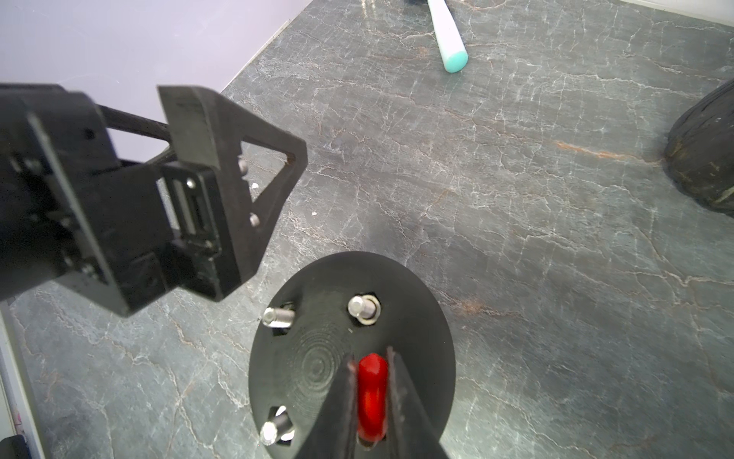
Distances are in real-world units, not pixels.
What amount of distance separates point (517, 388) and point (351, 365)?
0.516 feet

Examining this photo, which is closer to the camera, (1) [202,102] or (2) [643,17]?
(1) [202,102]

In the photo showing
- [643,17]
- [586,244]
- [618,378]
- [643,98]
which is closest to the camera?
[618,378]

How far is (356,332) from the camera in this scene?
11.0 centimetres

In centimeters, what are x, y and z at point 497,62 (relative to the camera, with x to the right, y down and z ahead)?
(14.0, -16.3, 28.1)

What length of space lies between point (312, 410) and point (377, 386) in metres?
0.035

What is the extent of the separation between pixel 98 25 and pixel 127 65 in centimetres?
4.0

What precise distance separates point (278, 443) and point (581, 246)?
0.785ft

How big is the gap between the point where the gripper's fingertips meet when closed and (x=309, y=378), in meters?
0.029

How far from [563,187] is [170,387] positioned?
390mm

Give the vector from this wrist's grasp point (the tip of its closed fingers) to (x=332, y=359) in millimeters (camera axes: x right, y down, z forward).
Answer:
(-15, 1, 10)

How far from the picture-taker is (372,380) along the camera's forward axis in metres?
0.086

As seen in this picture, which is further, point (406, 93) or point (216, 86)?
point (216, 86)

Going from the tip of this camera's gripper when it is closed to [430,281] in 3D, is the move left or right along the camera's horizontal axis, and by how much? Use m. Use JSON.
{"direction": "right", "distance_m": 0.052}

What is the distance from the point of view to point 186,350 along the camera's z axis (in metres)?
0.244

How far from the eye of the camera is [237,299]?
252 millimetres

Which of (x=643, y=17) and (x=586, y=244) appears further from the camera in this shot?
(x=643, y=17)

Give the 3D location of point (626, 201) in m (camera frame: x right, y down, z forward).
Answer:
(0.210, -0.016, 0.209)

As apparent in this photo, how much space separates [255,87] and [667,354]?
1.550ft

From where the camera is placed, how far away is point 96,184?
73 millimetres

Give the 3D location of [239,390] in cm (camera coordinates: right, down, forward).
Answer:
(-11.1, 13.4, 22.2)

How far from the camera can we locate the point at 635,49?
25.4cm

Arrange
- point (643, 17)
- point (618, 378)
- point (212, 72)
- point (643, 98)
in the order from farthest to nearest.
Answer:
point (212, 72), point (643, 17), point (643, 98), point (618, 378)

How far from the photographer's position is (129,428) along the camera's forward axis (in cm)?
23.1

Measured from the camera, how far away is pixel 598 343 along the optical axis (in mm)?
182

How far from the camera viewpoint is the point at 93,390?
0.250 meters

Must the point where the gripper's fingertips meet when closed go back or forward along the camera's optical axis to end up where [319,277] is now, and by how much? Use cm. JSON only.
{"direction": "forward", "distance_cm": 3.0}
